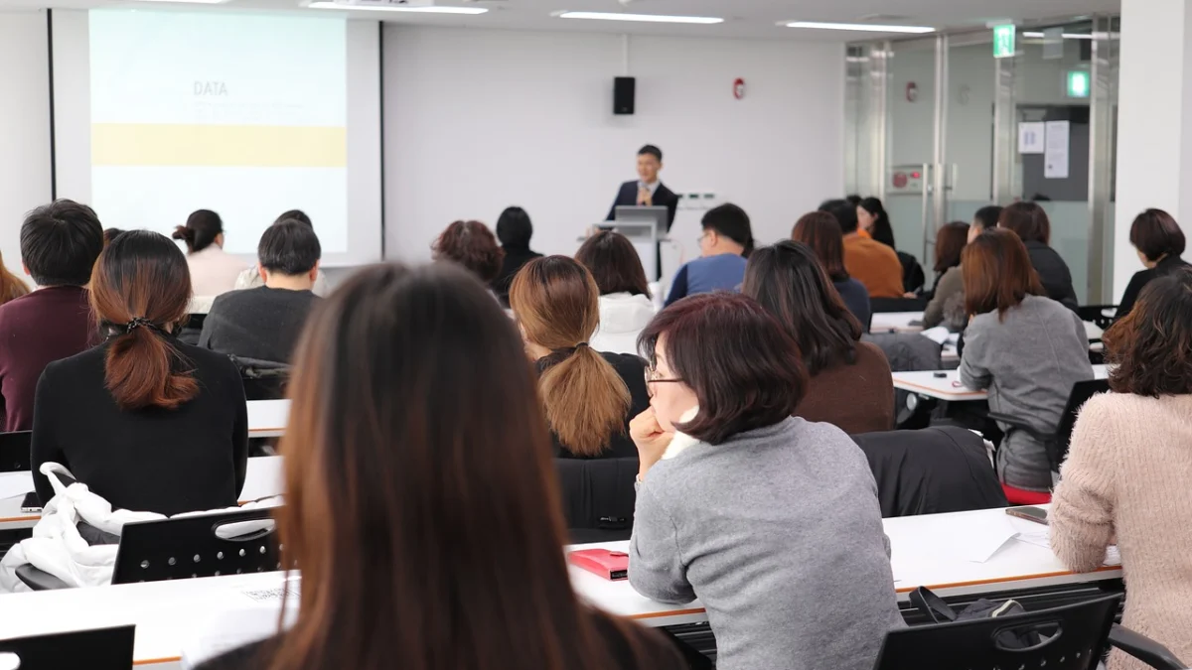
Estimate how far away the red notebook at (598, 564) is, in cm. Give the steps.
Edges: (568, 556), (628, 566)
Actual size: about 12.7 cm
Apparent size = sqrt((628 - 568)^2 + (566 - 556)^2) = 61 px
Focal length: about 1270 px
Distance = focal length * actual size / apparent size = 1270 * 12.7 / 61 = 264.4 cm
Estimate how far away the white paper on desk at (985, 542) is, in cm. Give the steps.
Edges: (961, 556), (1006, 518)
Actual size: about 13.6 cm
Apparent size = sqrt((1006 - 961)^2 + (556 - 518)^2) = 59 px
Distance = focal length * actual size / apparent size = 1270 * 13.6 / 59 = 292.7 cm
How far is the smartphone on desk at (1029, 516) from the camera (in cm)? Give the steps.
Edges: (1005, 510), (1048, 522)
Actual size: about 11.0 cm
Apparent size = sqrt((1048 - 1005)^2 + (522 - 510)^2) = 45 px
Distance = focal length * actual size / apparent size = 1270 * 11.0 / 45 = 310.4 cm
